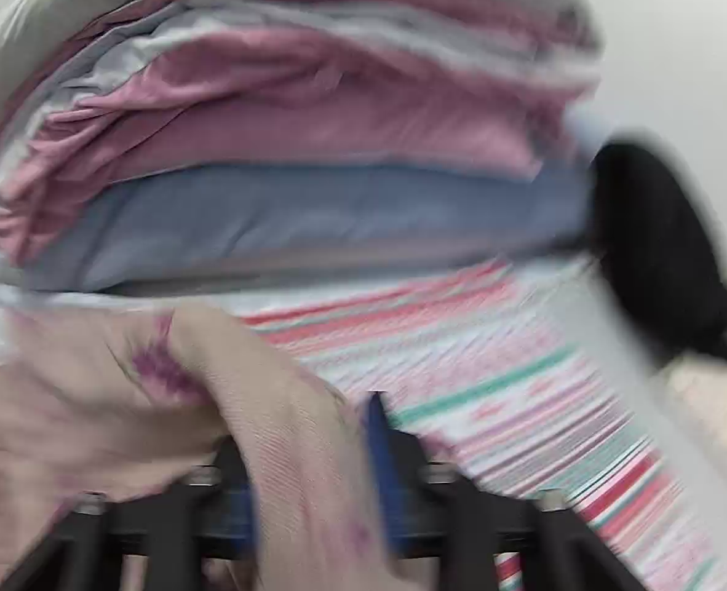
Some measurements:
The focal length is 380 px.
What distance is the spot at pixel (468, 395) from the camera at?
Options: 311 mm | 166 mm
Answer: 311 mm
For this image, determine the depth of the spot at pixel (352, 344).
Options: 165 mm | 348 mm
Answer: 348 mm
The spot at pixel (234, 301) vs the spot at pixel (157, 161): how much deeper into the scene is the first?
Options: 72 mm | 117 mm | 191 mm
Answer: 72 mm
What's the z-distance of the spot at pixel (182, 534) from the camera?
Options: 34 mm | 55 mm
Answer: 55 mm
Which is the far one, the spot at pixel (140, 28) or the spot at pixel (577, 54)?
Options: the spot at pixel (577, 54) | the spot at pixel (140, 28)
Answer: the spot at pixel (577, 54)
